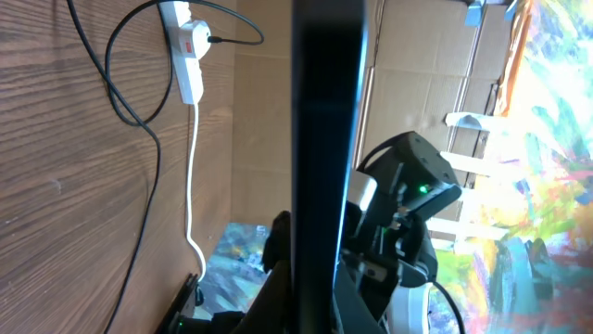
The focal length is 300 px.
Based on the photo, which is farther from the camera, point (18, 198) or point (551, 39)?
point (551, 39)

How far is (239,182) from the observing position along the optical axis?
107.0 cm

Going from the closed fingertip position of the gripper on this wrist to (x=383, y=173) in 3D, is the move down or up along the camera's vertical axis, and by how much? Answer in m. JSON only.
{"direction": "up", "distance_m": 0.028}

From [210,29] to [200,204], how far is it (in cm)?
41.6

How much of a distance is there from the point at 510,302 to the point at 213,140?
1.32 metres

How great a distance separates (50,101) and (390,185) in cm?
31.4

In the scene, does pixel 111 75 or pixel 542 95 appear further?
pixel 542 95

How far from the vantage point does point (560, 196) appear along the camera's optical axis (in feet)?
3.49

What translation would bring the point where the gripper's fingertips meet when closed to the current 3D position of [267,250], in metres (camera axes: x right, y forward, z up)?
(-0.024, 0.154, -0.035)

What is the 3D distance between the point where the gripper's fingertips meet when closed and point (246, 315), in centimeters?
3.5

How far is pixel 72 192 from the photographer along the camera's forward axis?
31.4 centimetres

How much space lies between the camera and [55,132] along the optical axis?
0.28m

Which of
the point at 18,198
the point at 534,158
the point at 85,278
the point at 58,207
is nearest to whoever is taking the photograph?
the point at 18,198

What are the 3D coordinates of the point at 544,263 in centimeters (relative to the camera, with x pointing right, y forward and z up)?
(95.4, 115.0, -36.8)

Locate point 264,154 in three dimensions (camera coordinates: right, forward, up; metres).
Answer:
(-0.113, 1.038, 0.045)

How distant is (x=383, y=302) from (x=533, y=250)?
4.122 feet

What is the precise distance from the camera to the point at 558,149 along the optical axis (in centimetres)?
101.2

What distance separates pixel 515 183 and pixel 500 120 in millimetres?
244

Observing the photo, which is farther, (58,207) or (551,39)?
(551,39)

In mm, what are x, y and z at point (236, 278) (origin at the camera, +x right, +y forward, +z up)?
(-245, 1217, -449)

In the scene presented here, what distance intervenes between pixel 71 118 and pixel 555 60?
1.23m

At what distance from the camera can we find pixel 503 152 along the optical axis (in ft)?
3.34

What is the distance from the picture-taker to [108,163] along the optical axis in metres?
0.37

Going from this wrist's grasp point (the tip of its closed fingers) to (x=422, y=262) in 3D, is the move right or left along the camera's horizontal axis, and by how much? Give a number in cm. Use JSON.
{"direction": "right", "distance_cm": 12.5}

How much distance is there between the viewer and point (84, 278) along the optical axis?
1.138 feet

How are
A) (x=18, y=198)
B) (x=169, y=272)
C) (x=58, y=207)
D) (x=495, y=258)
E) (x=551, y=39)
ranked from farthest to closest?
(x=495, y=258) → (x=551, y=39) → (x=169, y=272) → (x=58, y=207) → (x=18, y=198)

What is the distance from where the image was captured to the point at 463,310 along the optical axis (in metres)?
1.23
